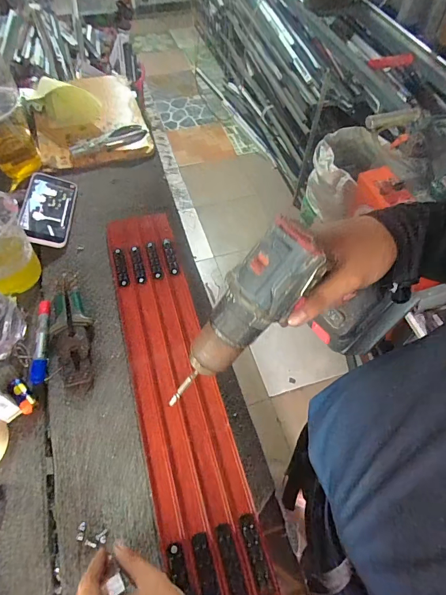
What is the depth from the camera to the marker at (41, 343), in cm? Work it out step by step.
Edges: (42, 300), (37, 386)
Actual span across the line of sight ≈ 12.6 cm
Span in pixels = √((42 − 37)² + (386 − 300)²) = 86 px
Focal length ≈ 370 px
Distance from the camera = focal length × actual span / span in pixels = 370 × 12.6 / 86 = 54.2 cm
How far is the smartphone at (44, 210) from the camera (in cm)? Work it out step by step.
Edges: (53, 175), (39, 245)
Actual span across the line of sight ≈ 12.9 cm
Span in pixels = √((53 − 39)² + (245 − 175)²) = 71 px
Distance from the camera = focal length × actual span / span in pixels = 370 × 12.9 / 71 = 67.2 cm
